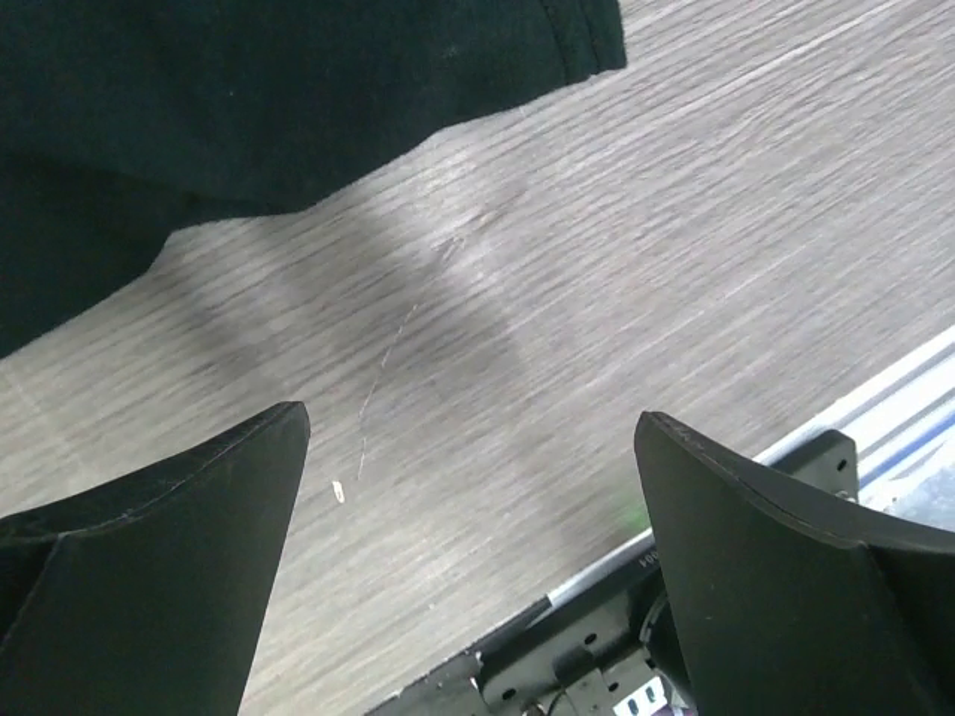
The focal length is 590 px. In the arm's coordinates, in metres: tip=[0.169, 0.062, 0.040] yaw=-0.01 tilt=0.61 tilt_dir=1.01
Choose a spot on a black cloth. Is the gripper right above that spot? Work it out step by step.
Black cloth: pixel (157, 118)
Where the gripper would land: (432, 378)
Offset right in the image ≈ -0.062 m
Offset up in the image ≈ 0.073 m
Image right, in the arm's axes = (cos(yaw), sin(yaw)) = (cos(-0.01), sin(-0.01)) = (1.000, -0.010)
Image up, in the arm's axes = (-sin(yaw), cos(yaw)) = (0.010, 1.000)
Move = offset right × image right + offset up × image up = -0.062 × (1.000, -0.010) + 0.073 × (0.010, 1.000) = (-0.061, 0.074) m
Target = tip + move = (0.169, 0.062) + (-0.061, 0.074) = (0.108, 0.136) m
Distance to move = √((-0.061)² + 0.074²) = 0.096 m
Lined up (within 0.02 m)? 0.096 ≥ 0.02, so no
